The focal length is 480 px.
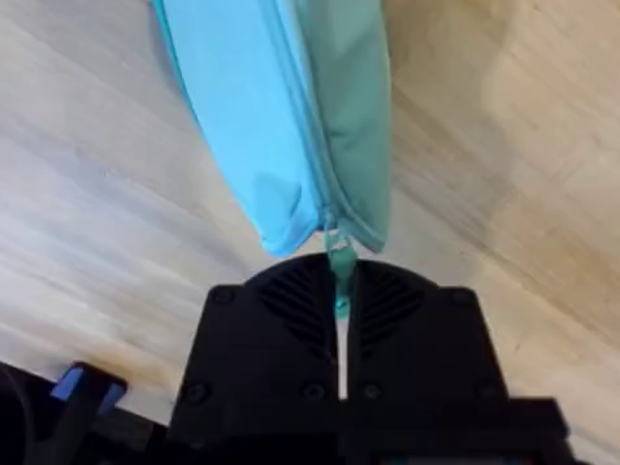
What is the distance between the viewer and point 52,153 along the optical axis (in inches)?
10.63

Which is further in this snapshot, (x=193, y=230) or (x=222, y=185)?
(x=193, y=230)

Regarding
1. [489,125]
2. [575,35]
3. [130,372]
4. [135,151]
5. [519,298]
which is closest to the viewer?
[575,35]

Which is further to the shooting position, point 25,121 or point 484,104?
point 25,121

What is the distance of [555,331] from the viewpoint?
33.7 centimetres

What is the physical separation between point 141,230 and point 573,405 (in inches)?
14.50

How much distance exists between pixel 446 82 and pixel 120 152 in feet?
0.585

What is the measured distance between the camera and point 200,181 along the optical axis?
276 mm

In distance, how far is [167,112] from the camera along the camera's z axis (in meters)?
0.251

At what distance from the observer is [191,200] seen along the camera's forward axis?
0.284 m

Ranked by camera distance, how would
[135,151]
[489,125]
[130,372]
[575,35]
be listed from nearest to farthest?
[575,35]
[489,125]
[135,151]
[130,372]

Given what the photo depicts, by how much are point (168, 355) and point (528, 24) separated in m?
0.324

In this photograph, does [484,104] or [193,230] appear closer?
[484,104]

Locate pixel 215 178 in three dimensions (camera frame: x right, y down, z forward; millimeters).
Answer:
(-54, -31, 274)

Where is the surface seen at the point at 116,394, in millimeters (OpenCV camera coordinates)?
(-155, 130, 395)

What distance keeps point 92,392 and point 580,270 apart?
14.41 inches

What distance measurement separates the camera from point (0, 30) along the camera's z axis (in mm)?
231

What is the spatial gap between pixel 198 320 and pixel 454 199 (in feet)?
0.648

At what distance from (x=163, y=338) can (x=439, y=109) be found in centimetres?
25.5

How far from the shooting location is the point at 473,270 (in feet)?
1.003

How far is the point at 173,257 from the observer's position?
1.023 feet

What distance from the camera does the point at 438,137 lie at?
0.250m

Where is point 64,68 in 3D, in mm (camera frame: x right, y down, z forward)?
(-120, -81, 240)
